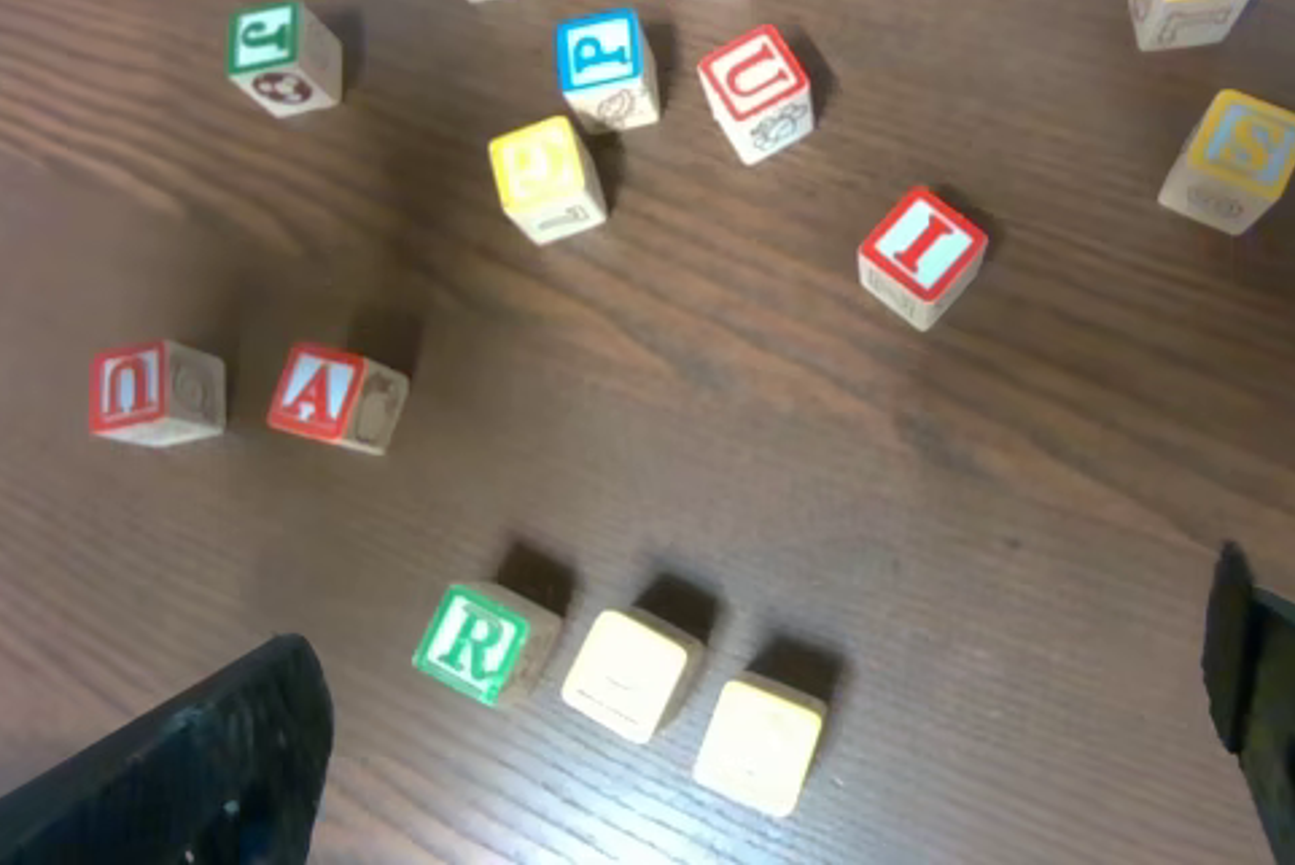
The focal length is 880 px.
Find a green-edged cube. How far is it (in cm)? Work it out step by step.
Pixel: (491, 637)
Edge pixels: (463, 690), (513, 595)
Size in the image = √((513 - 463)² + (690 - 595)²) = 107 px
Actual size ≈ 3.1 cm
Depth = focal length × actual size / size in the image = 880 × 3.1 / 107 = 25.5 cm
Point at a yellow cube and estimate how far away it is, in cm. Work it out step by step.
Pixel: (545, 168)
Edge pixels: (528, 129), (564, 236)
Size in the image = √((564 - 528)² + (236 - 129)²) = 113 px
Actual size ≈ 3.9 cm
Depth = focal length × actual size / size in the image = 880 × 3.9 / 113 = 30.4 cm
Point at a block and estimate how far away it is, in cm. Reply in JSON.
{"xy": [154, 408], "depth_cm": 30.4}
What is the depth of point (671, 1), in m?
0.348
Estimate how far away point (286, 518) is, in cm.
31.9
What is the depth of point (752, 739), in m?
0.250
